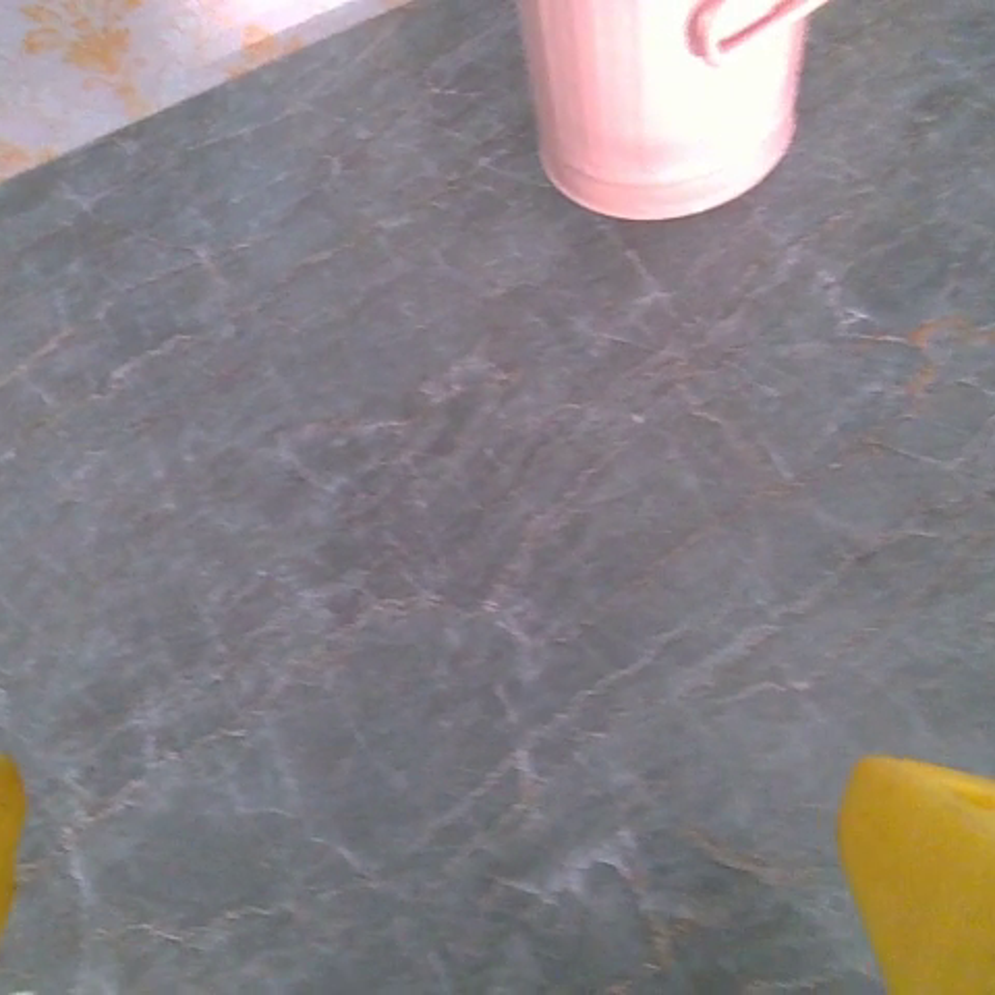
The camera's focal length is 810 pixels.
Lateral offset, tool tip to the cup?
[A] 71 mm left
[B] 71 mm right
[B]
how far forward along the gripper's axis is the cup relative to the finger tips
[A] 293 mm
[B] 147 mm
[C] 104 mm
[D] 207 mm
[D]
